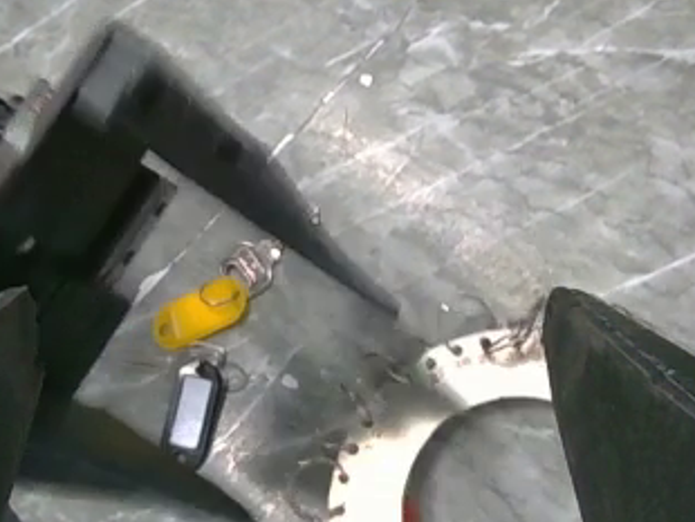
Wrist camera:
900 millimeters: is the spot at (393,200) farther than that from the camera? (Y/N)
N.

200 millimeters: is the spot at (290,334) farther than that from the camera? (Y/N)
Y.

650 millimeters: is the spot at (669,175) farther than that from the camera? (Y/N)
N.

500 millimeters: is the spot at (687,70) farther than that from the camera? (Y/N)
N.

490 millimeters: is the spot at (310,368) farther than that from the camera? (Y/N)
N.

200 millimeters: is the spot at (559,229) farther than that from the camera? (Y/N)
Y.

